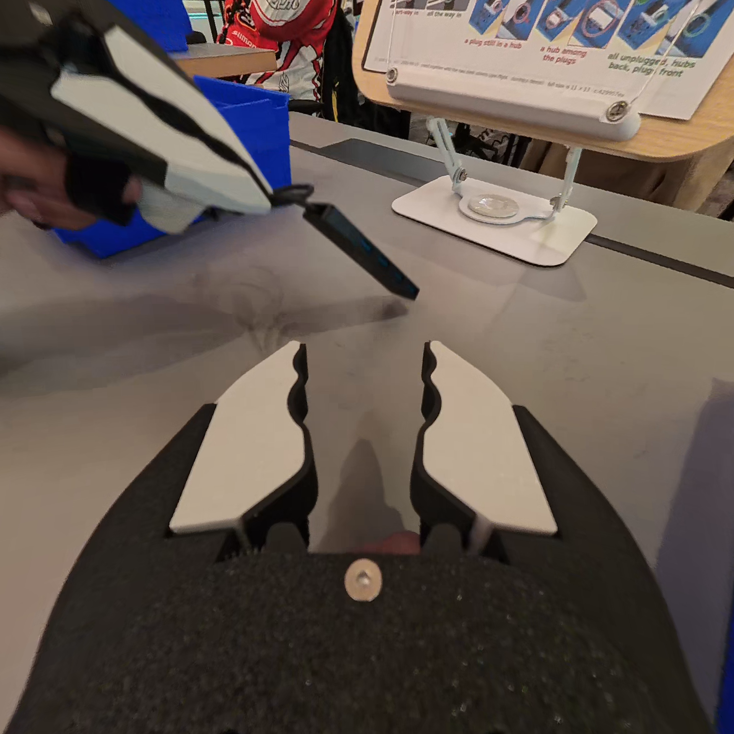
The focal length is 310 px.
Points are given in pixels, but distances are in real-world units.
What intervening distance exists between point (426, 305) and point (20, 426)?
12.01 inches

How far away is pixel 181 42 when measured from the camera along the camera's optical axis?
26.43 inches

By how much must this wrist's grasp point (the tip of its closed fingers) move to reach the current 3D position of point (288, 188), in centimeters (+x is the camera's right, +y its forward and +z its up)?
(-4.8, 4.7, 10.1)

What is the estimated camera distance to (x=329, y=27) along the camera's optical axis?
41.34 inches

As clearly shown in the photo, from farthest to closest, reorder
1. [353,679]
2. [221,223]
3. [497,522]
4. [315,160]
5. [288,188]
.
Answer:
1. [315,160]
2. [221,223]
3. [288,188]
4. [497,522]
5. [353,679]

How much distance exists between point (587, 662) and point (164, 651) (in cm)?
5.7

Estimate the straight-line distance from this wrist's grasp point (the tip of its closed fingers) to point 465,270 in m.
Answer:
0.222

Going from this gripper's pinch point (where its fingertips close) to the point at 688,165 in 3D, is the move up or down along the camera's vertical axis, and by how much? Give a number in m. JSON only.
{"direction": "up", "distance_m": 0.633}

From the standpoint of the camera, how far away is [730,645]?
0.131 meters

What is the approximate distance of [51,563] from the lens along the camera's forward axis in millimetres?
150

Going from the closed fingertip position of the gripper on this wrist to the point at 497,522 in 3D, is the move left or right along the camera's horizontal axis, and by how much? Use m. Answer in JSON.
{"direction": "right", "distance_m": 0.027}

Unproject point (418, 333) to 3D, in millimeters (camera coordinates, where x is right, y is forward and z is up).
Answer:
(43, 258, 28)

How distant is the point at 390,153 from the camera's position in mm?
556

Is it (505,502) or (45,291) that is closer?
(505,502)

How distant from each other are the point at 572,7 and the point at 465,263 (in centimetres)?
18.8

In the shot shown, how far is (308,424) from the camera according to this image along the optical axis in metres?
0.201

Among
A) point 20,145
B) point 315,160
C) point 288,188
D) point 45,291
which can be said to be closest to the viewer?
point 20,145

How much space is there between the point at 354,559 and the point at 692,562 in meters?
0.203

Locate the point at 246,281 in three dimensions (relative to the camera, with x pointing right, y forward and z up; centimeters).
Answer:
(-11.8, 30.1, 8.3)

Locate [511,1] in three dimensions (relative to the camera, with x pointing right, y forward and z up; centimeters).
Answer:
(11.3, 24.1, 28.6)

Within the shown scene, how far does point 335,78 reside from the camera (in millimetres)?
1181

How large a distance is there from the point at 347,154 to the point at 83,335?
1.658 feet

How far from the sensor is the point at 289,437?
3.14 inches

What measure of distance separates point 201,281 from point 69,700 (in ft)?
1.030

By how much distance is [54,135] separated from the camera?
12.1cm

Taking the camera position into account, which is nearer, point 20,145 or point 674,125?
point 20,145

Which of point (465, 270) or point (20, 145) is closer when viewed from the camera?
point (20, 145)
